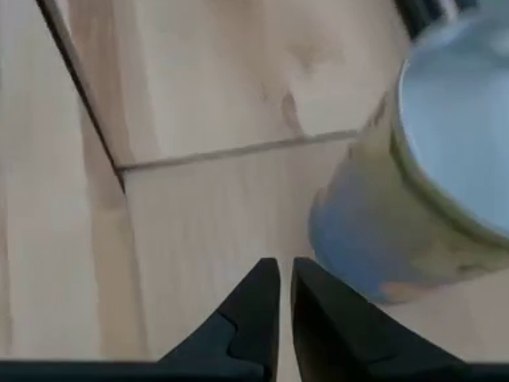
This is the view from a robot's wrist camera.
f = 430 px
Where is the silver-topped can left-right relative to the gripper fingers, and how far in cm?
Right 5.2 cm
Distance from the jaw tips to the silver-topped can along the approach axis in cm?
0.6 cm
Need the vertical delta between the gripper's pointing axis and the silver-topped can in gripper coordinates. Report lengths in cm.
Up 2.7 cm
